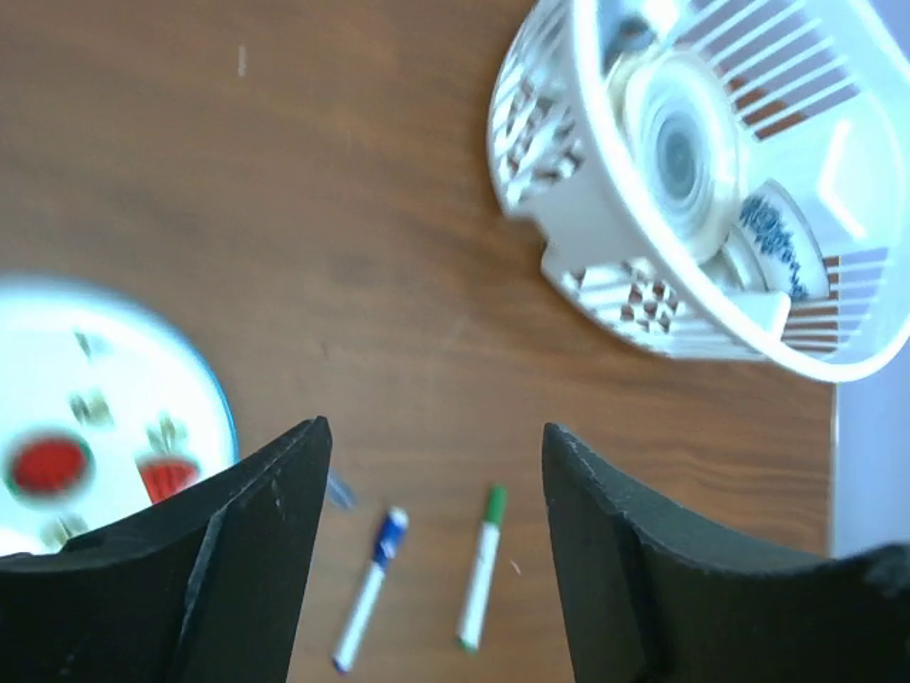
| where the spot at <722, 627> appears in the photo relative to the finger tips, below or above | below |
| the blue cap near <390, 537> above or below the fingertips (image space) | below |
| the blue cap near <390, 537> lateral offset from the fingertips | left: 1.8 inches |
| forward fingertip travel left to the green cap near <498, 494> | 5.1 inches |
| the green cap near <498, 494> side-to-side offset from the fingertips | right: 1.4 inches |
